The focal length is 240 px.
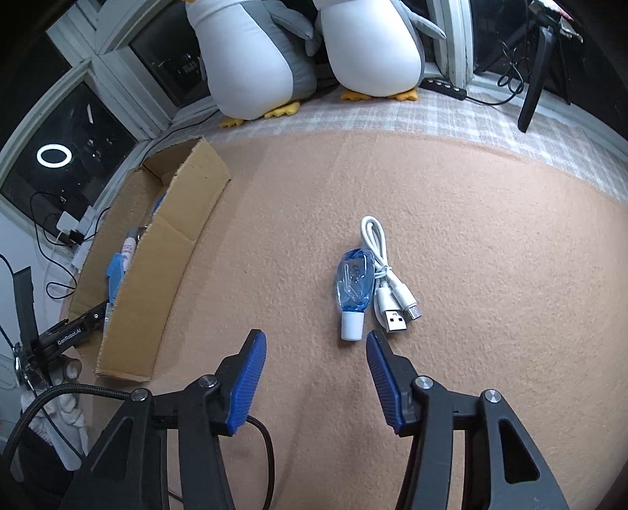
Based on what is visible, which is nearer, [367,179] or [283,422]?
[283,422]

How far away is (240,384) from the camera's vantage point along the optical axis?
75 millimetres

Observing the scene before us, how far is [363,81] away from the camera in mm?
224

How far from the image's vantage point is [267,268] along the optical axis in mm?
189

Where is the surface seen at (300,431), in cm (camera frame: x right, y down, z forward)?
(-0.9, 10.3, 13.2)

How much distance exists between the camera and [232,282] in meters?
0.194

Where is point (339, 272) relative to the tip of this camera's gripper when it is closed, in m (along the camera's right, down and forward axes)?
(0.014, -0.036, 0.028)

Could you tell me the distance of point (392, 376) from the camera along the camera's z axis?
7.7cm

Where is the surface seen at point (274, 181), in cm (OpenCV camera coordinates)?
(-4.2, -9.1, 23.0)

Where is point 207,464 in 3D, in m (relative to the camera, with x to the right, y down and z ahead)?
(-0.027, 0.047, 0.041)

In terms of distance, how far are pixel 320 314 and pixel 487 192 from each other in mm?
169

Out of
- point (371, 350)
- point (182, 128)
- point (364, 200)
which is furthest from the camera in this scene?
point (182, 128)

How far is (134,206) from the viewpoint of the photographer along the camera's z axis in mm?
274

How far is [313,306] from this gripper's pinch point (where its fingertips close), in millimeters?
37

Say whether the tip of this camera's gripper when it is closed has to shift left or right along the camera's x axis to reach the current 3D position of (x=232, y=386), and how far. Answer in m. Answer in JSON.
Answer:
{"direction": "left", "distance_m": 0.029}

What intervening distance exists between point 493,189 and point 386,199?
98 millimetres

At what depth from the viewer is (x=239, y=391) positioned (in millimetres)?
73

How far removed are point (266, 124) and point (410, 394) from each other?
1.170 ft

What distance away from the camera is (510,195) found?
14.8 centimetres

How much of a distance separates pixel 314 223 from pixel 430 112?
20.4 cm

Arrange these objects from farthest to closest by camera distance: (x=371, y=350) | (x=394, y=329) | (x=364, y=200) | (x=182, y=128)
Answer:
1. (x=182, y=128)
2. (x=364, y=200)
3. (x=394, y=329)
4. (x=371, y=350)

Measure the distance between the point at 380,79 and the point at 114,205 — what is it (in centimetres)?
38.7

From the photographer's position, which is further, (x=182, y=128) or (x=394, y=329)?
(x=182, y=128)

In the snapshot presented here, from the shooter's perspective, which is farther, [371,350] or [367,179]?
[367,179]

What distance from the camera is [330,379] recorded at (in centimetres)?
14.1

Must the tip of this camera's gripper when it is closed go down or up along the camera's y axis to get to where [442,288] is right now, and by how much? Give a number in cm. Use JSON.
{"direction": "up", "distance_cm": 2.6}

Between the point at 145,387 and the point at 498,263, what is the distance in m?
0.328
